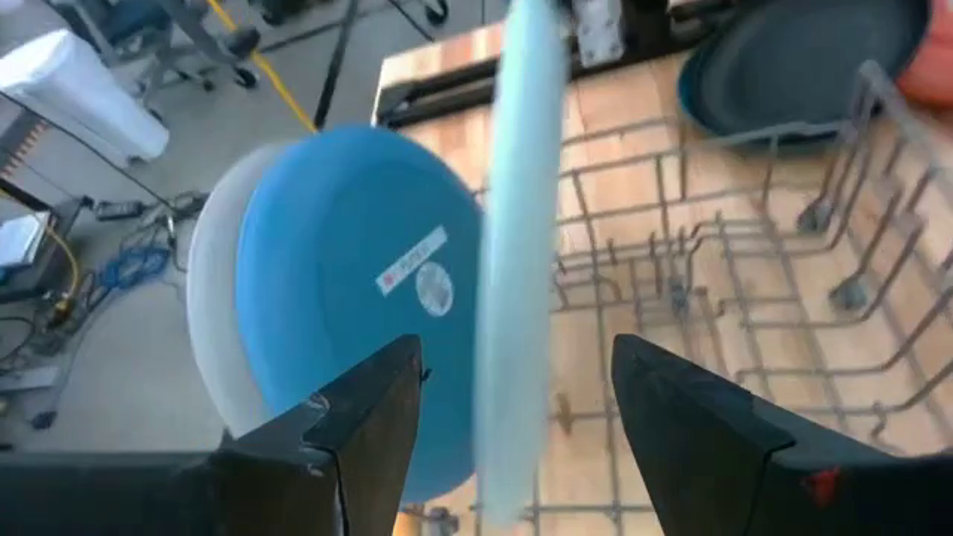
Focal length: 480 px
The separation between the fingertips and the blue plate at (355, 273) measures 20.4cm.
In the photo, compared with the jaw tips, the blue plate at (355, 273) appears higher.
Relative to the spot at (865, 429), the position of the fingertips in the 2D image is higher.
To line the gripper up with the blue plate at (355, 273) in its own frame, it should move 8.7cm to the left and 4.5cm down.
